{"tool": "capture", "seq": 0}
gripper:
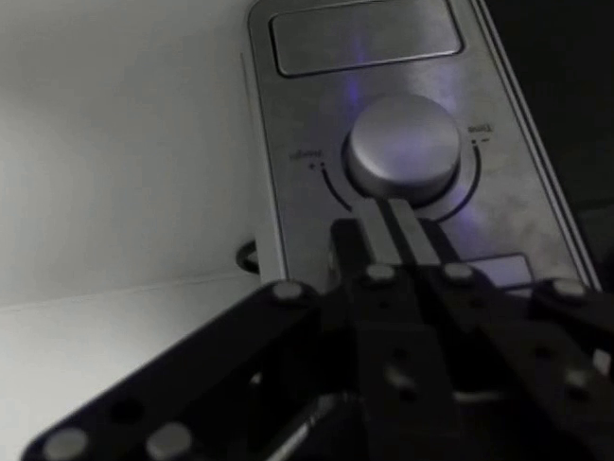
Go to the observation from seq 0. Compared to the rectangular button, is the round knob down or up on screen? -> down
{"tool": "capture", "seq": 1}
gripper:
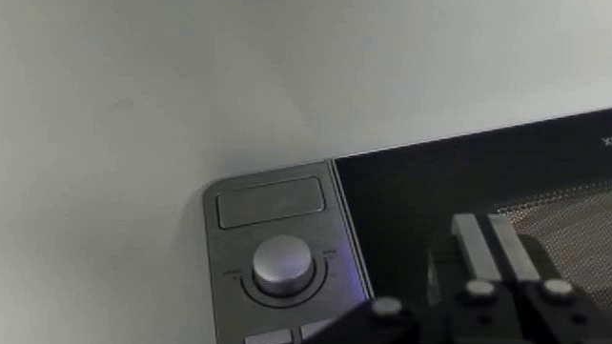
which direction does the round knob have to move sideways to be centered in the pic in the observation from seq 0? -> left
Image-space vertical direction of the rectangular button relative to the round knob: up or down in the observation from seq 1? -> down
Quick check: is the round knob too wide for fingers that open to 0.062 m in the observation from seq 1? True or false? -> false
